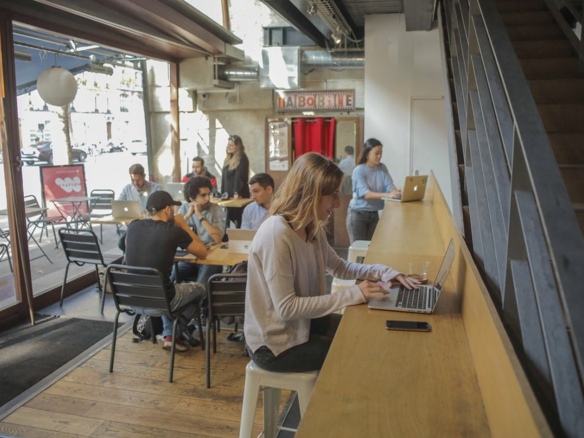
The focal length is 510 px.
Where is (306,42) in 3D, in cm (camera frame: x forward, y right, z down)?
(815, 23, -280)

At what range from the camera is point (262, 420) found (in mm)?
3272

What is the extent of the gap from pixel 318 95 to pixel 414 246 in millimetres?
5334

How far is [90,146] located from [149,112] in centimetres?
208

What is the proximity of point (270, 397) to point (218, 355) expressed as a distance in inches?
65.6

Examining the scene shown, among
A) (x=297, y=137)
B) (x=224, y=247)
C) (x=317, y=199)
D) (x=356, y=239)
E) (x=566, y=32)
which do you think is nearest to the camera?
(x=317, y=199)

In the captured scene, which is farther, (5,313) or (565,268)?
(5,313)

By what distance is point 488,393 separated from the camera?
140 centimetres

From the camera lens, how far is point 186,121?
880 centimetres

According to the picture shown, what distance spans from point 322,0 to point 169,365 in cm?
396

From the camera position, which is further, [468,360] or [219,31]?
[219,31]

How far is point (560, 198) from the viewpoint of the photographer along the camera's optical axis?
106cm

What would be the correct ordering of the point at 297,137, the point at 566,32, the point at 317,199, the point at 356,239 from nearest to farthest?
the point at 317,199 < the point at 566,32 < the point at 356,239 < the point at 297,137

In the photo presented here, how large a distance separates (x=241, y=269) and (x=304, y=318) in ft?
5.81

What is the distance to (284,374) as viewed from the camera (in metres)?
2.16

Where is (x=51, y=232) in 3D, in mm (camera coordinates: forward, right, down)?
(6520, -3028, 166)

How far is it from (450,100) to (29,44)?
4575 mm

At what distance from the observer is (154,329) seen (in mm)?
4400

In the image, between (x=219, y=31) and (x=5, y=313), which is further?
(x=219, y=31)

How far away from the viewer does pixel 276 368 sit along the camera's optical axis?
2.15 meters

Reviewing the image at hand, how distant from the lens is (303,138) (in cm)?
810

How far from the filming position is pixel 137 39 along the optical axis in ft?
21.9

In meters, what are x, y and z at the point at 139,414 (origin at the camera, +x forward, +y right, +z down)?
(3.29, -0.97, 1.25)
